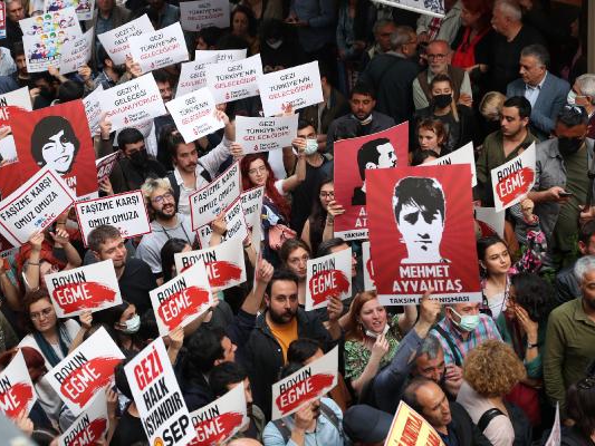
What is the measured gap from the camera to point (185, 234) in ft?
26.0

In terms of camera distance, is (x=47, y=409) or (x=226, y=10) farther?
(x=226, y=10)

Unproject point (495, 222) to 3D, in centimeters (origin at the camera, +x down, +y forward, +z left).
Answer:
(0, 737, -136)

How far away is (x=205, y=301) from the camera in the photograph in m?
6.08

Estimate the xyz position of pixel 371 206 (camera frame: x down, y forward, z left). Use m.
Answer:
(-0.09, 6.02, -0.42)

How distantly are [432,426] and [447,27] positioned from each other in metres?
7.29

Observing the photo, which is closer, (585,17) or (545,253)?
(545,253)

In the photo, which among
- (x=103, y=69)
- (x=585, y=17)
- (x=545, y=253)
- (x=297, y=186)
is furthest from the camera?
(x=103, y=69)

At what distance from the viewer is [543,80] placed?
29.9 ft

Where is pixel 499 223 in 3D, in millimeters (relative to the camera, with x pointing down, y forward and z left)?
(4, 7350, -1391)

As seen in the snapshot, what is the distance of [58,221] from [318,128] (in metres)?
3.62

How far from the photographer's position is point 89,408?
512 cm

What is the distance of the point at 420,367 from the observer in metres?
5.30

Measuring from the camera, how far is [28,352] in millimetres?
5650

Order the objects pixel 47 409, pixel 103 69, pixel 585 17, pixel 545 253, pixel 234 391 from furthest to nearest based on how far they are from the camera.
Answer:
pixel 103 69 > pixel 585 17 > pixel 545 253 > pixel 47 409 > pixel 234 391

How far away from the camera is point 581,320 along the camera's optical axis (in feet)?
19.5

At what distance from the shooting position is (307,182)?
860cm

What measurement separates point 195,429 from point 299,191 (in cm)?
411

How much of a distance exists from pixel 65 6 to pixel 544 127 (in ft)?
23.4

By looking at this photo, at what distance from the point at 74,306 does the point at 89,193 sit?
84.9 inches

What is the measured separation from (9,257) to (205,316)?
2.14m

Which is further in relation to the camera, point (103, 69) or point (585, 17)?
point (103, 69)

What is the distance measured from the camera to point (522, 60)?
358 inches
